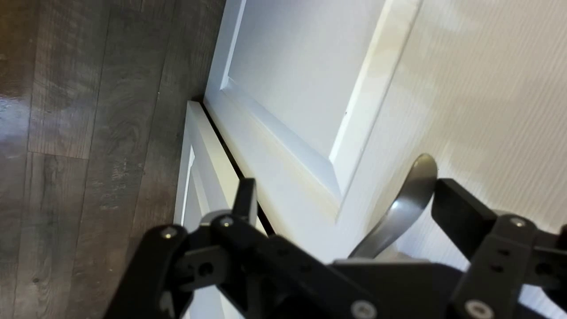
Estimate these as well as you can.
**Question:** Distance of pixel 11,140 from the lens? Measure in inches.
**Answer:** Approximately 35.6 in.

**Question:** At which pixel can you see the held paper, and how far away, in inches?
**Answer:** Not found.

